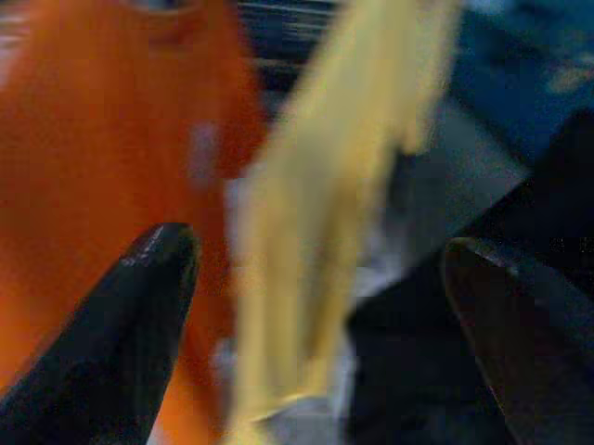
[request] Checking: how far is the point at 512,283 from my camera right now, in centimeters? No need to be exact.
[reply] 7
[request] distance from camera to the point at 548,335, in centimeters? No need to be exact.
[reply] 6
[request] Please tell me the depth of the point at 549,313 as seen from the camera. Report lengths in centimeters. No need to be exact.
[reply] 6
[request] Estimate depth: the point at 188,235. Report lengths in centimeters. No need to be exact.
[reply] 9
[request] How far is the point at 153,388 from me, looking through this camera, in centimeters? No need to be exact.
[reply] 7
